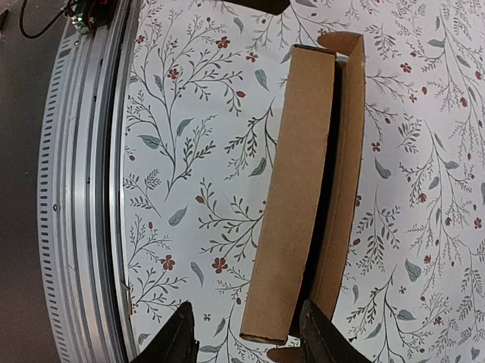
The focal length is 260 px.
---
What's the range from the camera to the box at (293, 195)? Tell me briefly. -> Close to 150 millimeters.
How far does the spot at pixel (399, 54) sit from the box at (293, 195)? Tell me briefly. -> Around 290 millimeters, point to point.
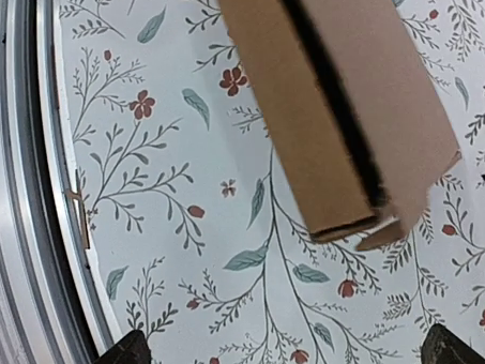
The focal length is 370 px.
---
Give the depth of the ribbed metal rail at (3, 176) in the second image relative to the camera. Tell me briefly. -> Depth: 245 millimeters.
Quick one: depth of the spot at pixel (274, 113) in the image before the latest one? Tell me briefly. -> Approximately 291 millimeters.
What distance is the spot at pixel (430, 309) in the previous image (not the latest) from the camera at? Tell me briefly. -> Somewhere near 246 millimeters.
